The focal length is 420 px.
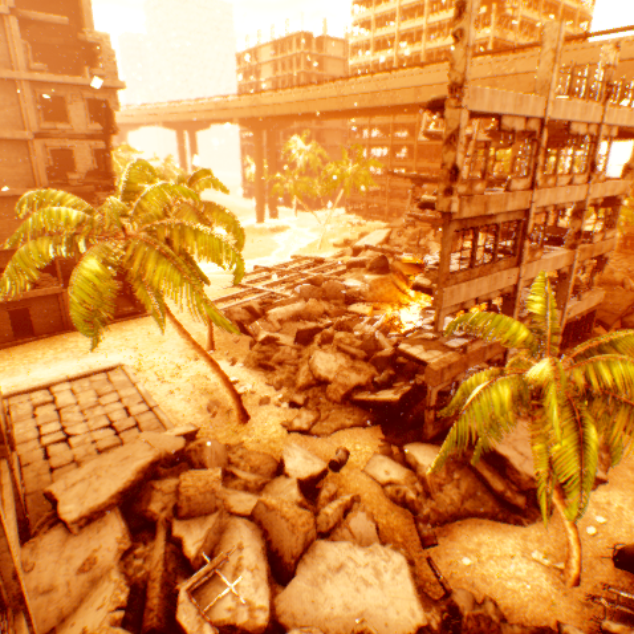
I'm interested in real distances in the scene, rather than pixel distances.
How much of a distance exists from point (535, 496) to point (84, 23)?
1463 inches

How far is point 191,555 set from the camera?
10733mm

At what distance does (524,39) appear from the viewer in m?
50.9

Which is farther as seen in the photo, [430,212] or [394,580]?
[430,212]

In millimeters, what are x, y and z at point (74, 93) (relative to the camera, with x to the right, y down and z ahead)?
(-14425, -13426, 24717)

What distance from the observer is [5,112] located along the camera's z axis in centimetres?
2321

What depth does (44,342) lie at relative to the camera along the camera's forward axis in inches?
1075

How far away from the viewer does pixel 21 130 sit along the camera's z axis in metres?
23.9

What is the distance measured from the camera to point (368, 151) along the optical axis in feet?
219

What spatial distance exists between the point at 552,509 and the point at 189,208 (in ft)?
68.5

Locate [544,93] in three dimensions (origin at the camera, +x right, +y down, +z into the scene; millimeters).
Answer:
(8045, -7928, 14333)

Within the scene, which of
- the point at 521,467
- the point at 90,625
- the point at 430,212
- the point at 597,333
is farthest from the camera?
the point at 430,212

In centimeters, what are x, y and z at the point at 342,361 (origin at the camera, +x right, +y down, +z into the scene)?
(132, 212, 2134)

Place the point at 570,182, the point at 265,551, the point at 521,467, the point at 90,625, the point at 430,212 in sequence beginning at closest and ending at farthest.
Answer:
the point at 90,625 < the point at 265,551 < the point at 521,467 < the point at 570,182 < the point at 430,212

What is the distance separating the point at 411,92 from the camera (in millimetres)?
40358

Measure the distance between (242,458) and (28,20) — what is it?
1029 inches

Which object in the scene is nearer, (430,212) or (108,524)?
(108,524)

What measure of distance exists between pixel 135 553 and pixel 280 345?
13.6 m

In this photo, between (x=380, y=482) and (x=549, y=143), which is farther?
(x=549, y=143)

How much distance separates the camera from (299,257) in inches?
1826

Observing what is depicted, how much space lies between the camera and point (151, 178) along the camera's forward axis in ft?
74.4

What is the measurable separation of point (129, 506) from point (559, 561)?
42.2 feet

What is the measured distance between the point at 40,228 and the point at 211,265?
133ft
